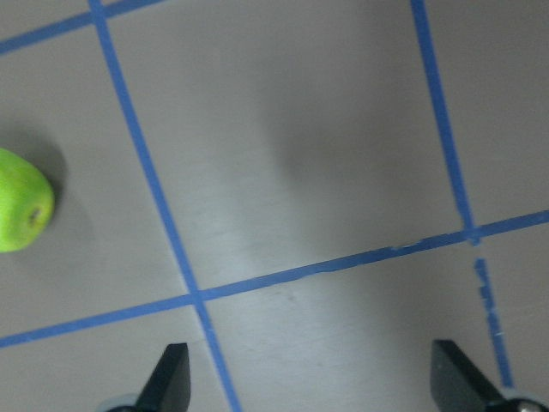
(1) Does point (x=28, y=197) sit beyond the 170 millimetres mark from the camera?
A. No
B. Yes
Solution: B. Yes
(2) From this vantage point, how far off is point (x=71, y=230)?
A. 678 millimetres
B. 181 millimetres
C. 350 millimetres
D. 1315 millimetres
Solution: C. 350 millimetres
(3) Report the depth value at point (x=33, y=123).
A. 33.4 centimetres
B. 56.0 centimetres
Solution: A. 33.4 centimetres
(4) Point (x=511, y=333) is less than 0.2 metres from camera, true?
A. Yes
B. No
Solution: B. No
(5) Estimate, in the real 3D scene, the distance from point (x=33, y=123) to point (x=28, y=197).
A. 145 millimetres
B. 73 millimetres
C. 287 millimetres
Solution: B. 73 millimetres
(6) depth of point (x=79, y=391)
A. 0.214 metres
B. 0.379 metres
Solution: B. 0.379 metres
